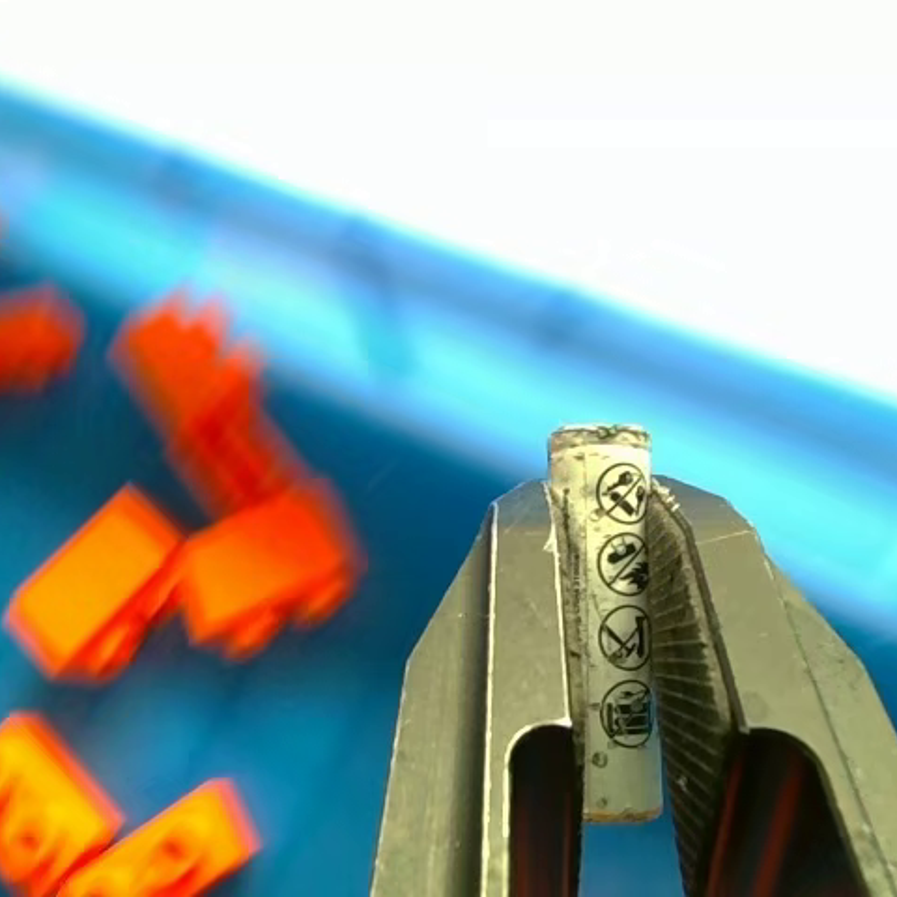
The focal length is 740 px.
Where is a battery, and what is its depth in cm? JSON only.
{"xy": [610, 626], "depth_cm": 8.8}
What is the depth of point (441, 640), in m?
0.067
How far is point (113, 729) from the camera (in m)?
0.155
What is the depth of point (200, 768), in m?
0.151
